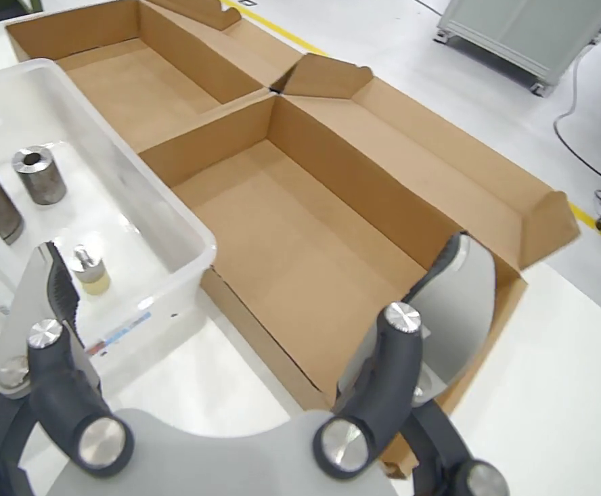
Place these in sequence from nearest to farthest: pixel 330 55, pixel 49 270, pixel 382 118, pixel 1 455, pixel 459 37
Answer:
pixel 1 455 < pixel 49 270 < pixel 382 118 < pixel 330 55 < pixel 459 37

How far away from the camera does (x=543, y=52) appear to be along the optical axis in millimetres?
2292

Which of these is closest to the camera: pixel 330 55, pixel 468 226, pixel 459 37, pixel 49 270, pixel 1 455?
pixel 1 455

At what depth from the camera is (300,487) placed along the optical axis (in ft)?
0.186

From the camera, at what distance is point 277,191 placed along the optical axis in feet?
1.291

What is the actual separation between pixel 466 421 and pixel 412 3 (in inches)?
154.56

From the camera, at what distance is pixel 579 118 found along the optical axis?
2.325m

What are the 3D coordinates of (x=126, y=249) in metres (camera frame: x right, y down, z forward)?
(-0.177, 0.003, 0.302)

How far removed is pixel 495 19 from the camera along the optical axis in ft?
7.777

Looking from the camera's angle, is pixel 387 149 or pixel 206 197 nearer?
pixel 206 197

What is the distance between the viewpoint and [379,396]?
0.076 meters

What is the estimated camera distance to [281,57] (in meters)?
0.600

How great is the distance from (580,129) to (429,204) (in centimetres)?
261.0

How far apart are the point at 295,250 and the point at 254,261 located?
4.8 cm

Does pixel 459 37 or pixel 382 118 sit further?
pixel 459 37

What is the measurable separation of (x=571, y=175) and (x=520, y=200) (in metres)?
1.812

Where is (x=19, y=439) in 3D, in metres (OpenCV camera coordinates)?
(-0.068, 0.048, 0.069)

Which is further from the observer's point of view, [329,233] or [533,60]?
[533,60]

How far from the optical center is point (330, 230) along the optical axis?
0.383 metres

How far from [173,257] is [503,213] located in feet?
1.425

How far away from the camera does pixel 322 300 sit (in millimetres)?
334

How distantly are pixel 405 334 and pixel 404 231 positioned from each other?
308 millimetres

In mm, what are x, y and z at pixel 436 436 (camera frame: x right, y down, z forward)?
(33, 47, 89)
